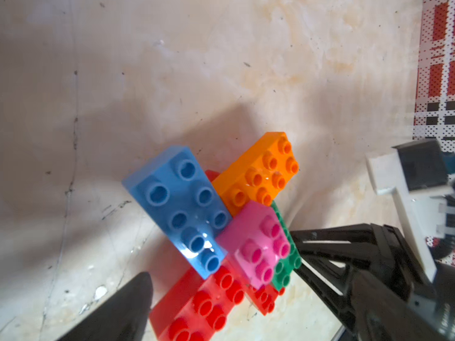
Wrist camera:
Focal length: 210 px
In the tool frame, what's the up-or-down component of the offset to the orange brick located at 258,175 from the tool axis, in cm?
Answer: Up: 2.6 centimeters.
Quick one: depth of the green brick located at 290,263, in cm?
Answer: About 16.1 centimeters.
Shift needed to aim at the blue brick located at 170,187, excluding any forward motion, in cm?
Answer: Left: 3.7 centimeters, up: 3.8 centimeters.
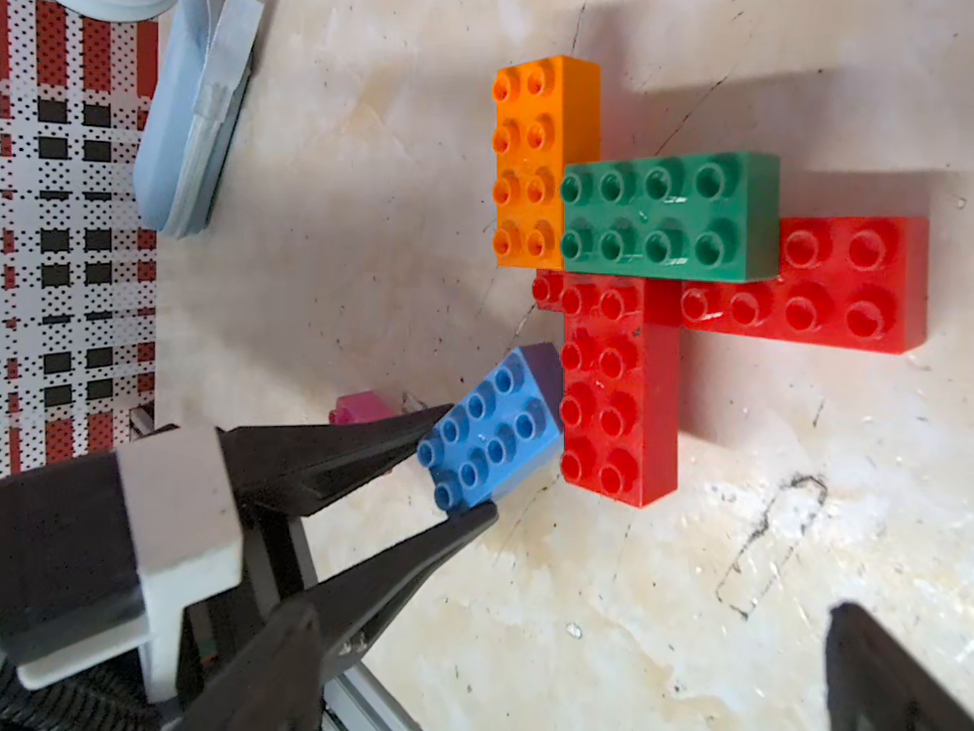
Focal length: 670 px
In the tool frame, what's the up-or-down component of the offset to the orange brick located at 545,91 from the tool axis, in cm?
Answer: Up: 4.2 centimeters.
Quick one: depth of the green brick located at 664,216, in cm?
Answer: About 17.9 centimeters.
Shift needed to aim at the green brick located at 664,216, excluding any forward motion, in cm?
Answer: Right: 2.7 centimeters, up: 2.0 centimeters.
